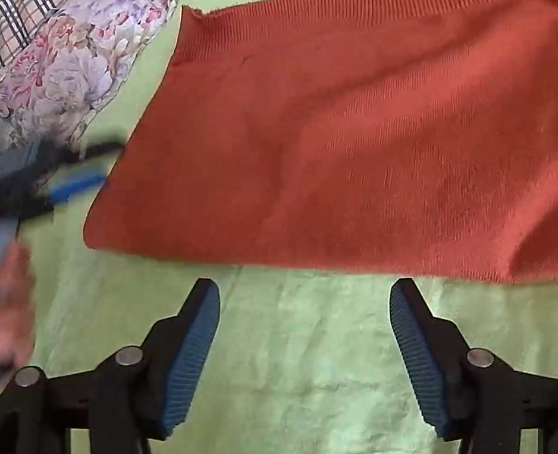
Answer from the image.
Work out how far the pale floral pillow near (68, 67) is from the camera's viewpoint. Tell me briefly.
51.1cm from the camera.
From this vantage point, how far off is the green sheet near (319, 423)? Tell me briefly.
Maybe 14.8cm.
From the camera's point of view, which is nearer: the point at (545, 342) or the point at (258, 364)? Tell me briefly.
Should be the point at (545, 342).
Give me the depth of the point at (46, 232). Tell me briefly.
42.0cm from the camera.
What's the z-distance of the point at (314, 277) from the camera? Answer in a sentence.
The depth is 18.7cm.
